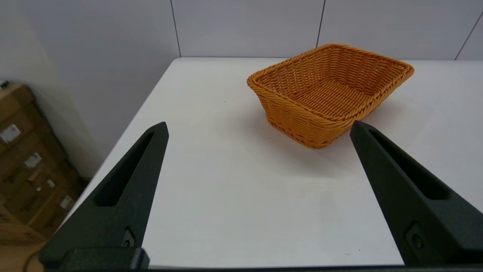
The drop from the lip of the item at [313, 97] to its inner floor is 8 cm.
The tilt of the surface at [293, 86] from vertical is 12°.
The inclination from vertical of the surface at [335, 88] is 86°.
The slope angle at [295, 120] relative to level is 71°.
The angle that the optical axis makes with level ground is 40°.
